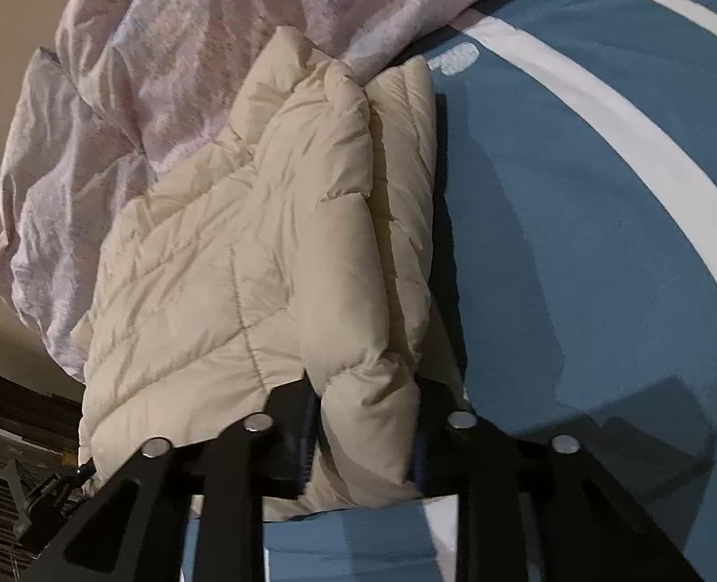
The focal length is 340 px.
[request] Assess if the surface at column 414, row 128 is at a larger distance from the camera than the surface at column 615, row 352.
[reply] yes
[request] Can you see whether the surface at column 441, row 159 or the blue cover at column 612, row 220 is farther from the camera?
[reply] The surface at column 441, row 159, I'd say.
[request] What is the distance between the camera and the surface at column 506, row 343?
[reply] The surface at column 506, row 343 sits about 4.6 inches away.
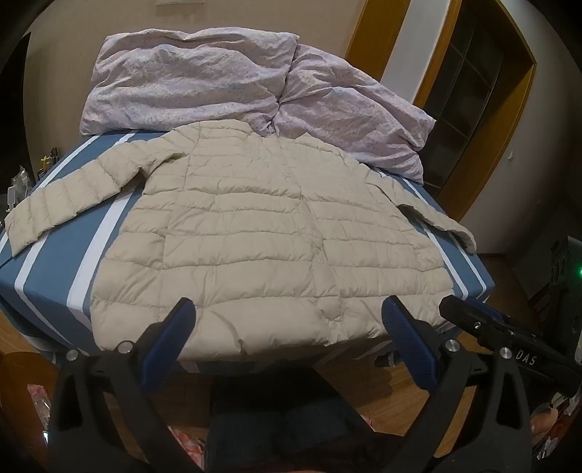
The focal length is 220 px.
[request] Assess if the jacket at column 262, row 233 is at a larger distance from the camera than the surface at column 400, row 150.
[reply] no
[request] Can you see whether the surface at column 354, row 134 or the surface at column 196, row 125 is farther from the camera?
[reply] The surface at column 354, row 134, I'd say.
[request] What is the distance between the camera and the surface at column 475, row 315?
[reply] The surface at column 475, row 315 sits about 4.3 inches away.
